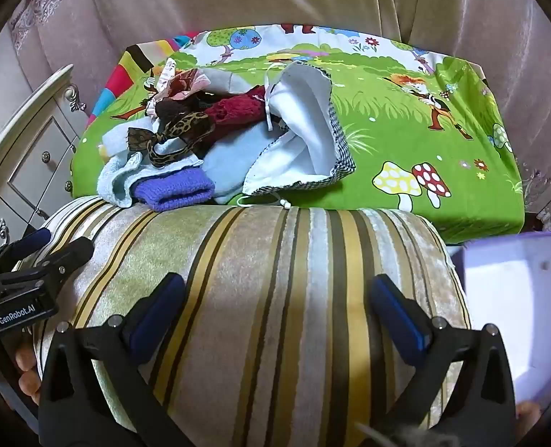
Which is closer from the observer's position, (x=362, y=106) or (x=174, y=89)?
(x=174, y=89)

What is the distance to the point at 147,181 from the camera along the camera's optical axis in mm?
167

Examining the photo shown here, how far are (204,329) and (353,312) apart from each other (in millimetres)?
72

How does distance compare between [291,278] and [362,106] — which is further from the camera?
[362,106]

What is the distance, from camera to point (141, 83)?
1.190 feet

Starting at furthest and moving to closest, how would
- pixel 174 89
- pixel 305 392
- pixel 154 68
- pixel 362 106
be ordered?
pixel 154 68 > pixel 362 106 > pixel 174 89 > pixel 305 392

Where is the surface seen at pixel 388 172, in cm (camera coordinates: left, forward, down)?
(-13.5, 23.5, -5.9)

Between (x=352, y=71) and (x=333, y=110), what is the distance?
1.158ft

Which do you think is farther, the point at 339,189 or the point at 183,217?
the point at 339,189

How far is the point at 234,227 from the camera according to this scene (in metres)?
0.14

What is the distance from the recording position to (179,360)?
0.257 feet

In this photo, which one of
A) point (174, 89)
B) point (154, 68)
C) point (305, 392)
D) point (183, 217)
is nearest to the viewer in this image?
point (305, 392)

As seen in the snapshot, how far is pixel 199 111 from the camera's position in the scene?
21.4cm

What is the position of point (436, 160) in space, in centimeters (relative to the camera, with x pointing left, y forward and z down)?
(-22.8, 24.3, -8.6)

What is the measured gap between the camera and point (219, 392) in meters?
0.07

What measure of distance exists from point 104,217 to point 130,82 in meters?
0.40

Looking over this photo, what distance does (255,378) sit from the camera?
7.6 centimetres

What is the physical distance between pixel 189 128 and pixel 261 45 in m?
0.54

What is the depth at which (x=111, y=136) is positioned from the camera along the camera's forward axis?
6.89 inches

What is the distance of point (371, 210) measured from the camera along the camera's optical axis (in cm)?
17.6

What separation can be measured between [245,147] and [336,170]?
0.345ft

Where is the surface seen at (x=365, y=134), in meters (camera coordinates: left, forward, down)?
(-0.124, 0.270, -0.121)

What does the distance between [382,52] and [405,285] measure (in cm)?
67.9
